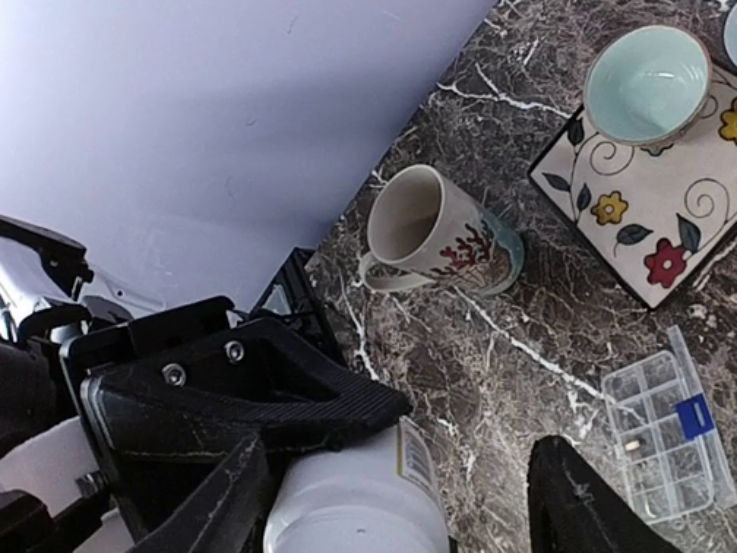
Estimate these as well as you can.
Q: Compared with the jaws, is the floral tile near 654,211 on the left or the right?
A: Right
Q: how much further forward from fingertips to the floral tile near 654,211
Report lengths in centimetres. No need to be exact.
A: ~30 centimetres
Q: What depth would a depth sensor at the camera report for the white bottle near 364,501, in centimetres? No need to be exact.
A: ~8 centimetres
